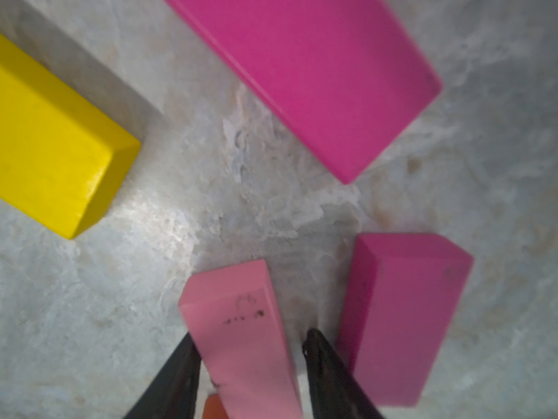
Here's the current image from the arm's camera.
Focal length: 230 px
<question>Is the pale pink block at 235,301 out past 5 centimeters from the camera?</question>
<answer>yes</answer>
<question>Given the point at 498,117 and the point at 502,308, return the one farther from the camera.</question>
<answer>the point at 502,308</answer>
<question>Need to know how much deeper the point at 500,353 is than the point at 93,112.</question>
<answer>roughly 5.3 centimeters</answer>
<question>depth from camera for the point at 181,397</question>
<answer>roughly 6.9 centimeters</answer>
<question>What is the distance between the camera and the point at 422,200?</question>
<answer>roughly 8.3 centimeters</answer>
